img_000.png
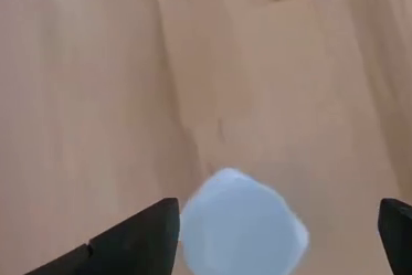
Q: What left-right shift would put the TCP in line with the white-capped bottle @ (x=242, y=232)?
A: Left by 0.5 inches.
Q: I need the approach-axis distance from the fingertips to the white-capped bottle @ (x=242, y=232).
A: 0.6 inches.
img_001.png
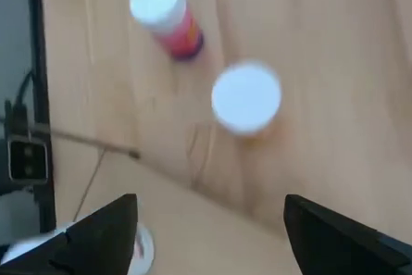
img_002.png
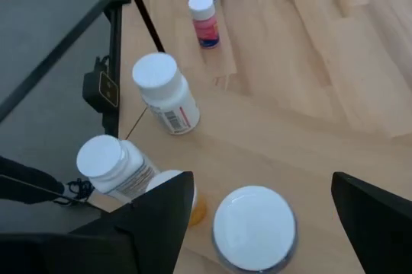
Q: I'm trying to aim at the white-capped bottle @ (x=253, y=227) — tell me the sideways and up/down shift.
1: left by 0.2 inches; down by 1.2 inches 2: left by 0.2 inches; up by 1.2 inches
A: 1: left by 0.2 inches; down by 1.2 inches
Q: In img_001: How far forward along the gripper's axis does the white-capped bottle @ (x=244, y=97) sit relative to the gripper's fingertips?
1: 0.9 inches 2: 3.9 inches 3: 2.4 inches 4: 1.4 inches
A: 2: 3.9 inches
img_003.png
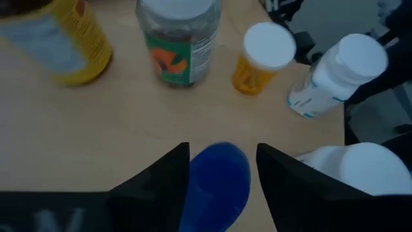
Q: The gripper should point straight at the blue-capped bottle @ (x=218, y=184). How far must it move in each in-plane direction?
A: Left by 0.1 inches; down by 0.7 inches.
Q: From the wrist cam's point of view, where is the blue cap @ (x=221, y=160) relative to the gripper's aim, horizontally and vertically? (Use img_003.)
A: Left by 0.1 inches; down by 0.3 inches.
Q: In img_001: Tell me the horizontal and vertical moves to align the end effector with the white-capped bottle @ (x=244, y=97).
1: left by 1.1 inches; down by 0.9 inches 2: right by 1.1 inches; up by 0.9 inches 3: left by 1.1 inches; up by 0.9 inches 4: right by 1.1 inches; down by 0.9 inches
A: 2: right by 1.1 inches; up by 0.9 inches
